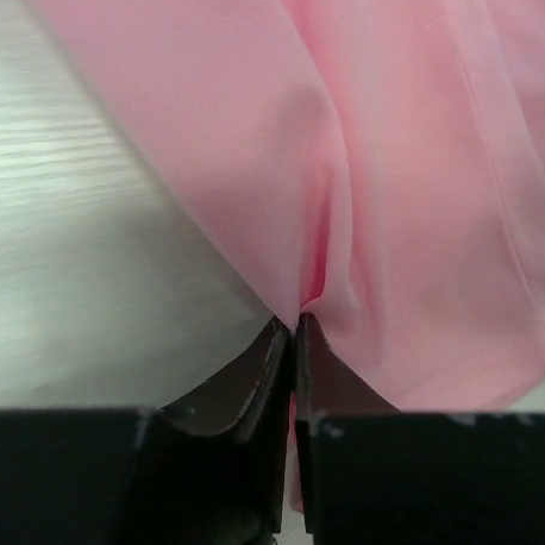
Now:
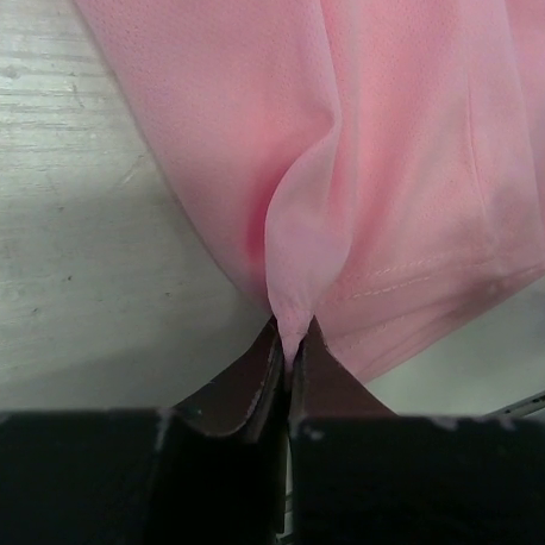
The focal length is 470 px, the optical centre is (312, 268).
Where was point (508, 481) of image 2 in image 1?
on the gripper
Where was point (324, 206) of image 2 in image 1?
[351, 335]
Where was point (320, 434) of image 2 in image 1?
on the gripper
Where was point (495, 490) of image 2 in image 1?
on the gripper
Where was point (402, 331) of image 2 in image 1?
hidden
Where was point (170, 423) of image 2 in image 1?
on the gripper
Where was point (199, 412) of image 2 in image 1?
on the gripper
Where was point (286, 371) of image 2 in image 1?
on the gripper
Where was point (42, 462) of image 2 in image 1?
on the gripper
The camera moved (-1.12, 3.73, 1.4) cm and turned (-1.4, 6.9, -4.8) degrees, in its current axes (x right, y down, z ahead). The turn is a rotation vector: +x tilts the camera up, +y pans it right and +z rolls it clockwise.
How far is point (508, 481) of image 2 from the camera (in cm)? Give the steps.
Same point in image 1: it moves with the camera, so can't triangulate
Estimated depth ≈ 3.0 cm
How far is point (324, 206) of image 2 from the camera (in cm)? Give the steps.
Same point in image 1: (351, 335)
Lens distortion: small
With the camera's turn undone = (351, 335) rotated by (1.4, -6.9, 4.8) degrees = (289, 324)
Disparity in y = 324 - 206 = 118 px
Pixels from centre = 324 - 268 = 56 px
Depth = (focal length * move down - pixels from centre * move ahead) / disparity = (470 * 3.73 - 56 * 1.4) / 118 = (1753.1 - 78.4) / 118 = 1674.7 / 118 = 14.2 cm
